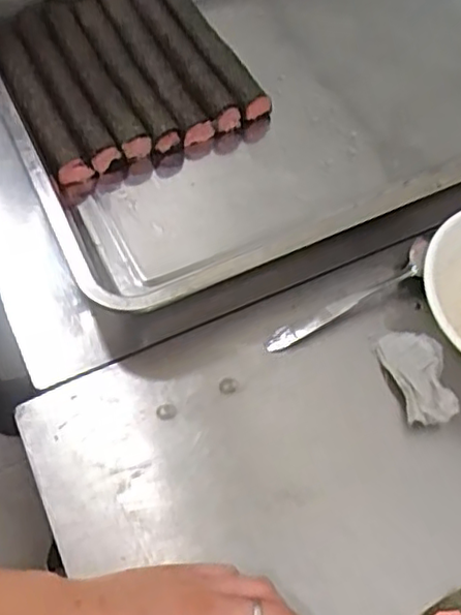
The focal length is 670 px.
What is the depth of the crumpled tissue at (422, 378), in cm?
44.3
